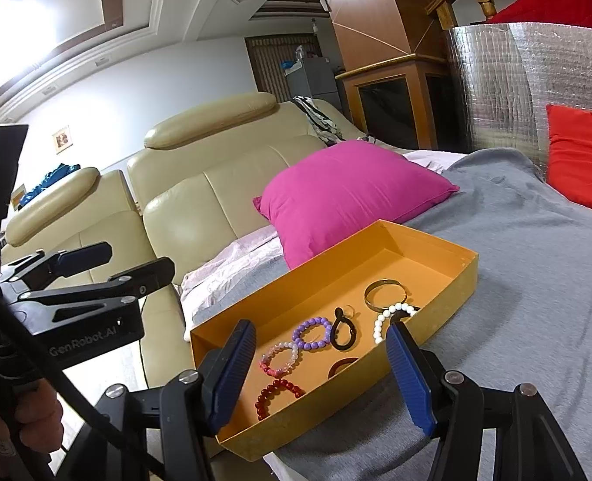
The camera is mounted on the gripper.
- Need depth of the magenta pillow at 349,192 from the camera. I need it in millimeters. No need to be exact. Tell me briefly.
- The camera is 513 mm from the magenta pillow at 349,192.
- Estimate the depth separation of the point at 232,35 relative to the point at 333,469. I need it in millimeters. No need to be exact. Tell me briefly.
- My estimate is 3366 mm.
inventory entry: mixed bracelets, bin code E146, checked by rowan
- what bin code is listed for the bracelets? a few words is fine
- bin code E146
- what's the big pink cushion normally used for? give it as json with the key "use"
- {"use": "resting or leaning on for comfort"}
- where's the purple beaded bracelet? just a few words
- inside the orange box
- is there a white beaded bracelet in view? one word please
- yes
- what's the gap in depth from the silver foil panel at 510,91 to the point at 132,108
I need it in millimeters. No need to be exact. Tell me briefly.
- The point at 132,108 is 2462 mm farther back.
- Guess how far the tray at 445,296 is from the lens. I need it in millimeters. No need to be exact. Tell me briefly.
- Around 262 mm.
